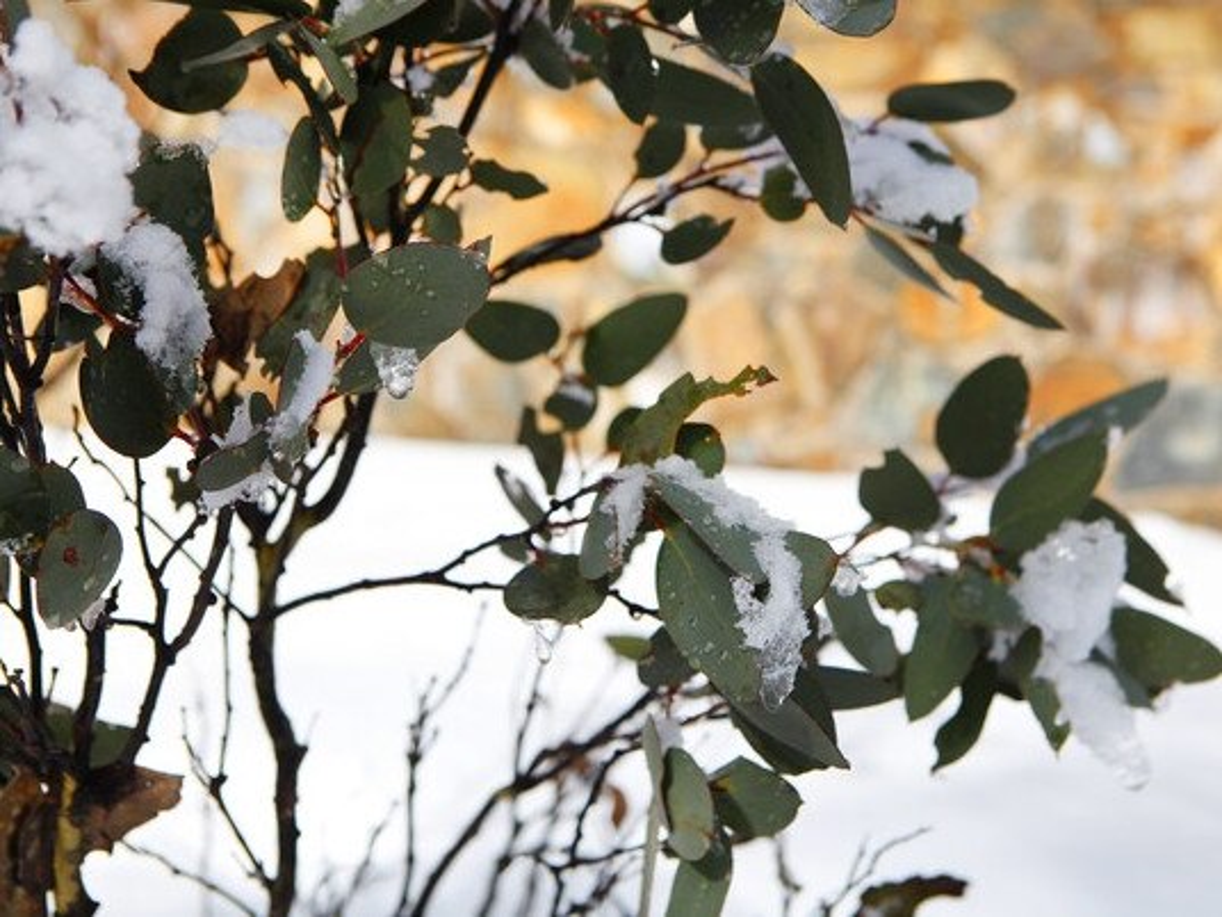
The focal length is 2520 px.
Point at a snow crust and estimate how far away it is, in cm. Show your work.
Pixel: (1081, 630)
Opposite edges: (1061, 525), (1127, 785)
Size in pixels = sqrt((1127 - 1061)^2 + (785 - 525)^2) = 268 px
Real size: about 8.8 cm
Depth = focal length * real size / size in pixels = 2520 * 8.8 / 268 = 82.7 cm
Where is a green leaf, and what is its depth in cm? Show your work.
Pixel: (703, 614)
Opposite edges: (666, 530), (742, 701)
Size in pixels = sqrt((742 - 666)^2 + (701 - 530)^2) = 187 px
Real size: about 4.9 cm
Depth = focal length * real size / size in pixels = 2520 * 4.9 / 187 = 66.0 cm
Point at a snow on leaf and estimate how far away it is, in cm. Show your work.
Pixel: (165, 295)
Opposite edges: (142, 224), (188, 366)
Size in pixels = sqrt((188 - 142)^2 + (366 - 224)^2) = 149 px
Real size: about 4.0 cm
Depth = focal length * real size / size in pixels = 2520 * 4.0 / 149 = 67.7 cm
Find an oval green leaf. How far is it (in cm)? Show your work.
Pixel: (805, 131)
Opposite edges: (769, 58), (846, 222)
Size in pixels = sqrt((846 - 769)^2 + (222 - 58)^2) = 181 px
Real size: about 5.2 cm
Depth = focal length * real size / size in pixels = 2520 * 5.2 / 181 = 72.4 cm
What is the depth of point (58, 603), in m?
0.660
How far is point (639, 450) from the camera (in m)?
0.672
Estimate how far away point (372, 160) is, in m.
0.728
